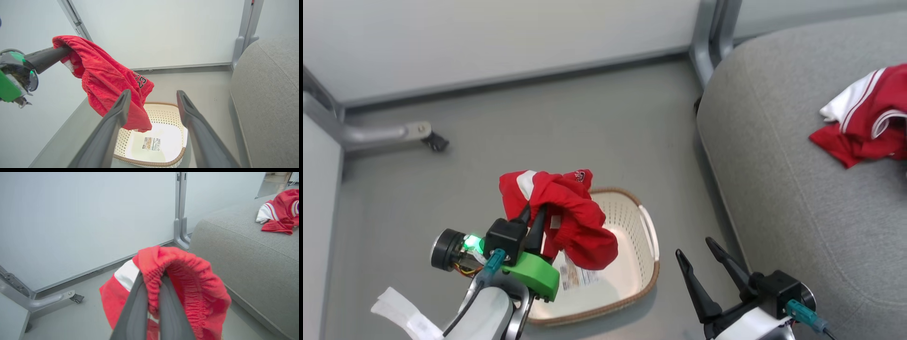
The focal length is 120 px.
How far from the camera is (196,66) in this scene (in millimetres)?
773

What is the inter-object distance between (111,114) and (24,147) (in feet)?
2.352

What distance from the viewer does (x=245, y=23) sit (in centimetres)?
55.3

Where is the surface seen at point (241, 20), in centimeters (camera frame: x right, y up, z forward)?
(45.9, 31.2, 55.3)

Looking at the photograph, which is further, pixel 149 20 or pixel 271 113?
pixel 149 20

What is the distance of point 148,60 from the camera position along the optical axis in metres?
0.849

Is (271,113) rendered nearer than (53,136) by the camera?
Yes

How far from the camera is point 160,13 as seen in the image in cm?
62.8

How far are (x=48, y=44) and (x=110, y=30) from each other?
0.360 m

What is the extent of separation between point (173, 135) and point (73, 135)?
586mm

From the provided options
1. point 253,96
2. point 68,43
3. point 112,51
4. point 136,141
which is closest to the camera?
point 68,43

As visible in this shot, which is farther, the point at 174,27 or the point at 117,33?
the point at 117,33

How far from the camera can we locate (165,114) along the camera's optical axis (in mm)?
514

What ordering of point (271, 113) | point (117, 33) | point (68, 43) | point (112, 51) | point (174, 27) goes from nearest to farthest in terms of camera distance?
1. point (68, 43)
2. point (271, 113)
3. point (174, 27)
4. point (117, 33)
5. point (112, 51)

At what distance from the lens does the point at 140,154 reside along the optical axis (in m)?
0.487

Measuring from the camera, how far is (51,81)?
58.3 cm

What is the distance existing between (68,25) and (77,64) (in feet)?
2.108

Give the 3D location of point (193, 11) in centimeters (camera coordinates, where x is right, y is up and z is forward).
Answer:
(23.0, 37.4, 58.2)

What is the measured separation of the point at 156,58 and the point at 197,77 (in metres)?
0.314

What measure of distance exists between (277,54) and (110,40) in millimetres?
846

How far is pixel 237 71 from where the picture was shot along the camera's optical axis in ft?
1.376

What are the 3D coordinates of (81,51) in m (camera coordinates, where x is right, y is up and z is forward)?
(-0.108, 0.052, 0.182)

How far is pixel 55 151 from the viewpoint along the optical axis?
618mm
